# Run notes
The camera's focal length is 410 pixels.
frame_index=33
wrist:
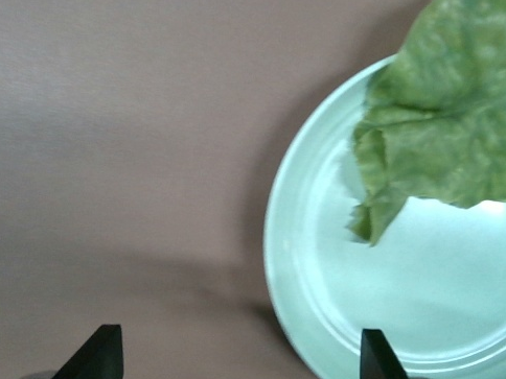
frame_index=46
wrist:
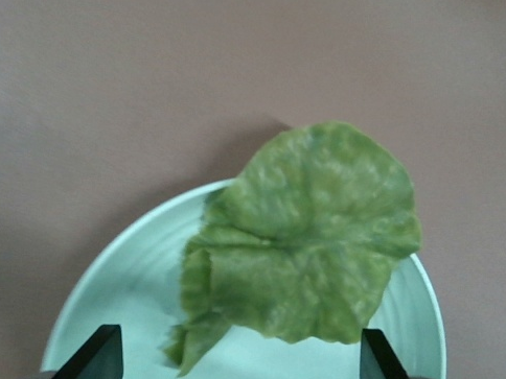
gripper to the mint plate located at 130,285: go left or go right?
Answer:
left
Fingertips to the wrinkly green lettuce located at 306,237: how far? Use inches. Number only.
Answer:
2.4
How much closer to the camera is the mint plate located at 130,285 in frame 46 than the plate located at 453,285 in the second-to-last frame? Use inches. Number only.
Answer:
1.6
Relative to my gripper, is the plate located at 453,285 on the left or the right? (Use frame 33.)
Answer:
right
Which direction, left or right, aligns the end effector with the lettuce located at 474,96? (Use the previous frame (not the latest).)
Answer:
right
